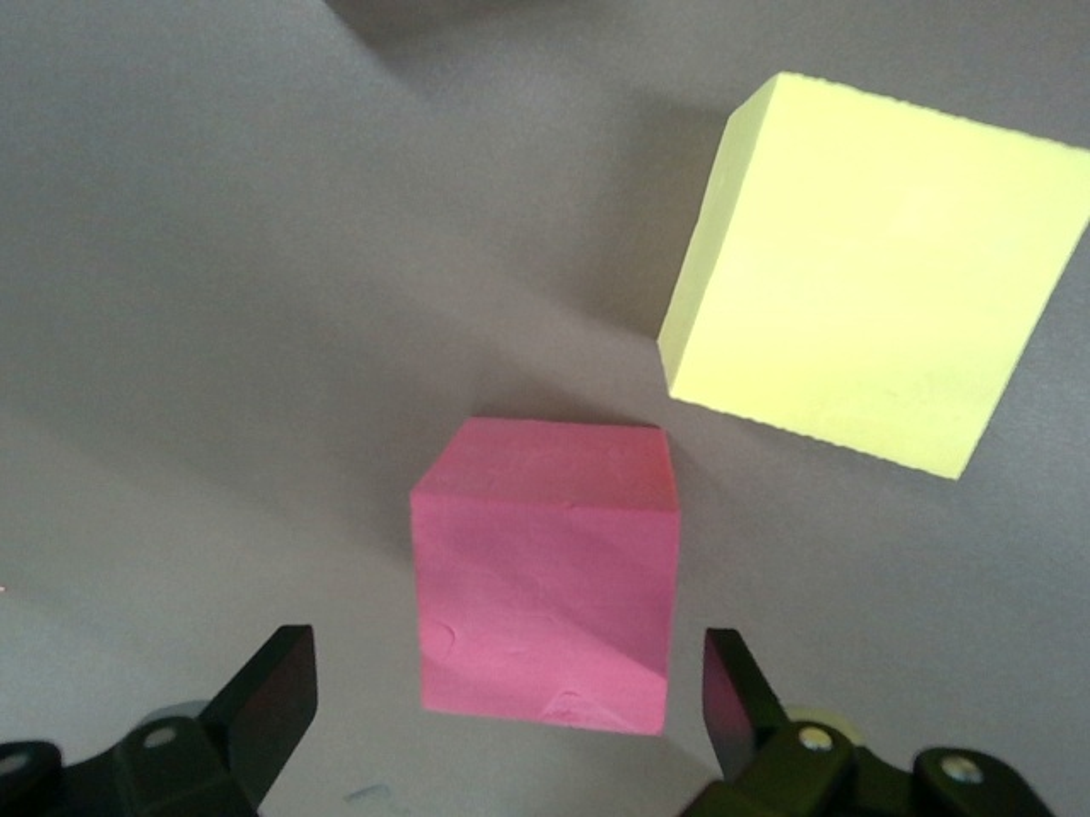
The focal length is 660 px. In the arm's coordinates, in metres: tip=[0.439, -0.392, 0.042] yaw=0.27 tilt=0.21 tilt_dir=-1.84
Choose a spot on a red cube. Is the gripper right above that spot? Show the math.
Red cube: pixel (545, 571)
Going straight down, the gripper lands at: (508, 665)
Gap right in the image: about 0.011 m
Gap up in the image: about 0.031 m
Image right, in the arm's axes = (cos(yaw), sin(yaw)) = (cos(0.27), sin(0.27)) = (0.964, 0.267)
Image up, in the arm's axes = (-sin(yaw), cos(yaw)) = (-0.267, 0.964)
Move = gap right * image right + gap up * image up = 0.011 * (0.964, 0.267) + 0.031 * (-0.267, 0.964) = (0.002, 0.033) m
New position = tip + move = (0.439, -0.392) + (0.002, 0.033) = (0.441, -0.359) m
Length of the move = sqrt(0.002^2 + 0.033^2) = 0.033 m
Lined up (within 0.02 m)? 0.033 >= 0.02, so no
